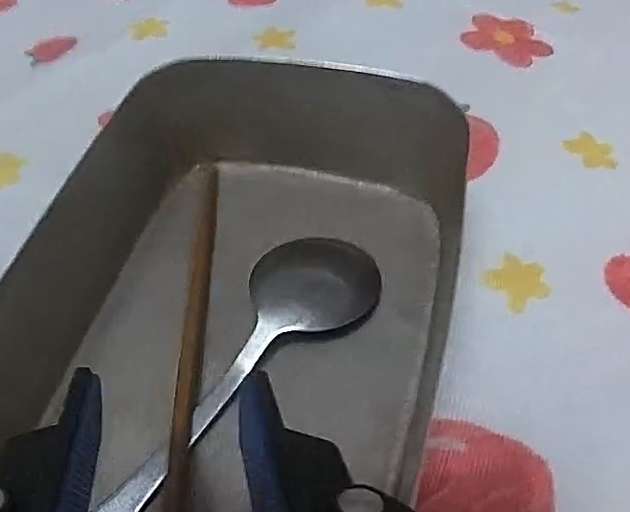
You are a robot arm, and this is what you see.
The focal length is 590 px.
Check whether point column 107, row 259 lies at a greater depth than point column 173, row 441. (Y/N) Y
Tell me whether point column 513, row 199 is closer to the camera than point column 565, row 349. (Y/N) N
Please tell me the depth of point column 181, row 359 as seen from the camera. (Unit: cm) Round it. 19 cm
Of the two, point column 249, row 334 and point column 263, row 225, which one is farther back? point column 263, row 225
